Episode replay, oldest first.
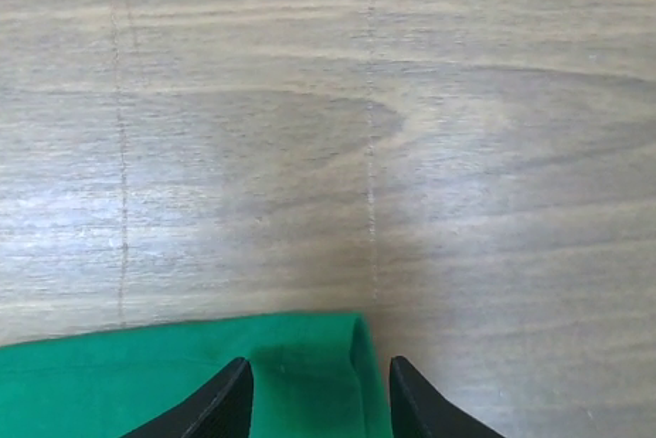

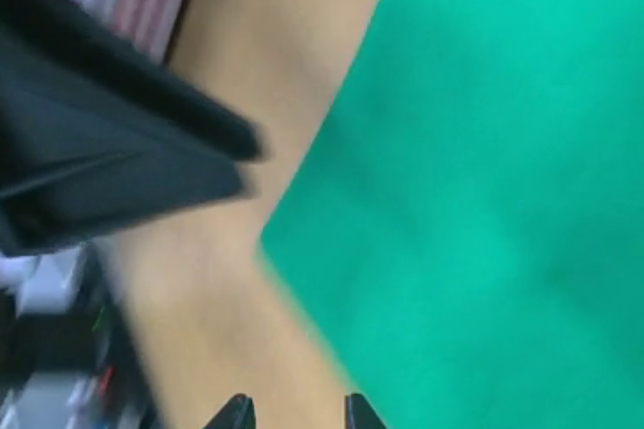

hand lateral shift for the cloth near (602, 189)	Right 86 mm.
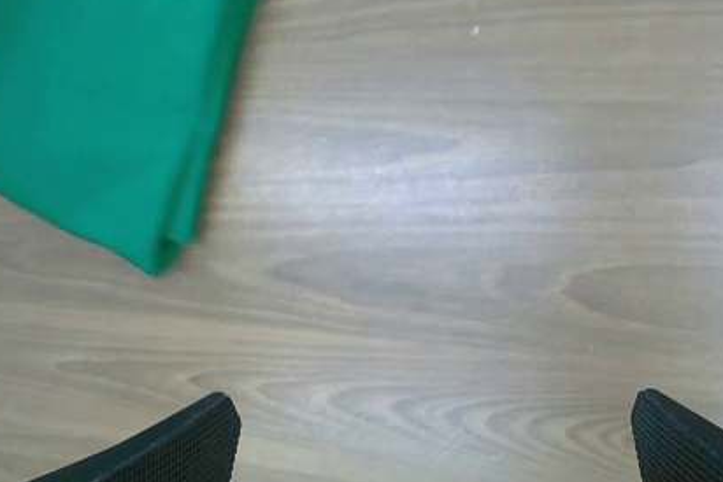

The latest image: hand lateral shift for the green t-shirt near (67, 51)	Left 213 mm.
